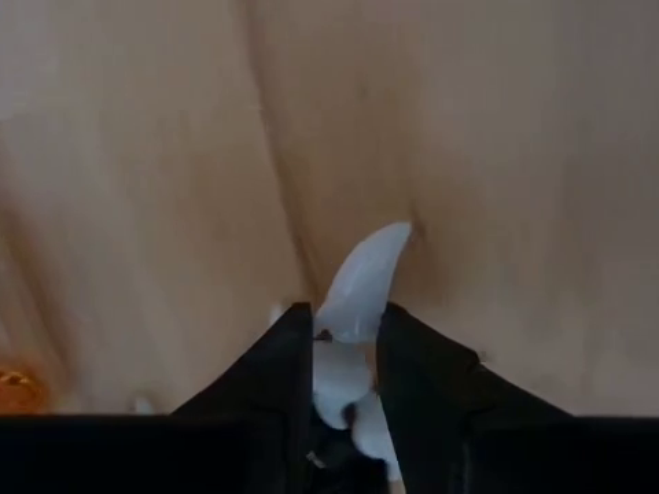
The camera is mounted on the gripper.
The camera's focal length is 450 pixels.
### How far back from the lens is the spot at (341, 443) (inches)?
About 4.6 in.

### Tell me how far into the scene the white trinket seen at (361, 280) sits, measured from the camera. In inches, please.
4.3 in from the camera.

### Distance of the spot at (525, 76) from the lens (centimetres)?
9.9 cm or so.

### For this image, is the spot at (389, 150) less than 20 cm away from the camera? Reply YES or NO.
YES

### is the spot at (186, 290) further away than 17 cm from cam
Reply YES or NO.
NO

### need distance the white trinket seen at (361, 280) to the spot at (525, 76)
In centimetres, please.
Roughly 5.9 cm in a straight line.

